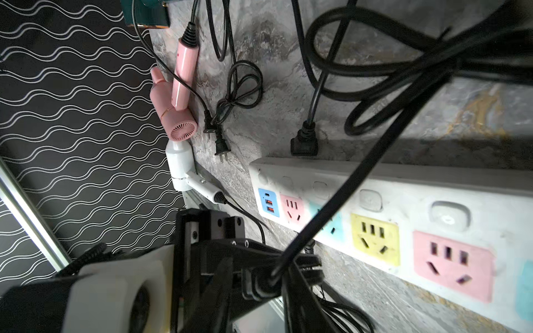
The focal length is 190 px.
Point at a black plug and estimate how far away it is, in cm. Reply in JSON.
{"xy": [304, 143], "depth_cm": 19.4}
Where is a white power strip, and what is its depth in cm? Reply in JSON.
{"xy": [454, 213], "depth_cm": 10.4}
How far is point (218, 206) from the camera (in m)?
0.489
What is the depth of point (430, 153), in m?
0.128
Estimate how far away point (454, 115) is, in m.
0.113
